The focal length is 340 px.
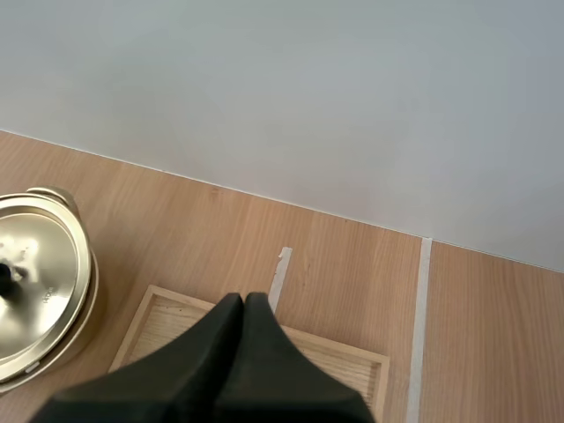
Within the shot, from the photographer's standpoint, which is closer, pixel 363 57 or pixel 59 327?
pixel 363 57

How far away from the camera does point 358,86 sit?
25.2 centimetres

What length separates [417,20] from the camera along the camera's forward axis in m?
0.198

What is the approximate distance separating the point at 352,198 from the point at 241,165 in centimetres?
13.4

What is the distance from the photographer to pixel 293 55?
0.795 ft

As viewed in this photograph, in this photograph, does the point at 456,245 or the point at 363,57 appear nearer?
the point at 363,57

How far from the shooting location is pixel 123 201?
43.4 cm

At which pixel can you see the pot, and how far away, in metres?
(35, 282), 0.312 metres

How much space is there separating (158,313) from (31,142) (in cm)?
31.8

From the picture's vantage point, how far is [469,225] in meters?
0.373

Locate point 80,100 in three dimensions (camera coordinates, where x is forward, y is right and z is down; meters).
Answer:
(0.363, -0.219, -0.123)

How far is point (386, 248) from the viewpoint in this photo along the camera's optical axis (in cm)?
41.4

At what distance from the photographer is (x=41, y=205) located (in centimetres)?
33.1

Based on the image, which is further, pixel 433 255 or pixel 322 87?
pixel 433 255

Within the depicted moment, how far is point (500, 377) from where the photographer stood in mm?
353

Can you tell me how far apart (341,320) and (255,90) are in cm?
25.3

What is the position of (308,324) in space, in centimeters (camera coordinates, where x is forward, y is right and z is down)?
(37.2, 2.7, 12.0)

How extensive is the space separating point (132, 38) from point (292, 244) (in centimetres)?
26.3
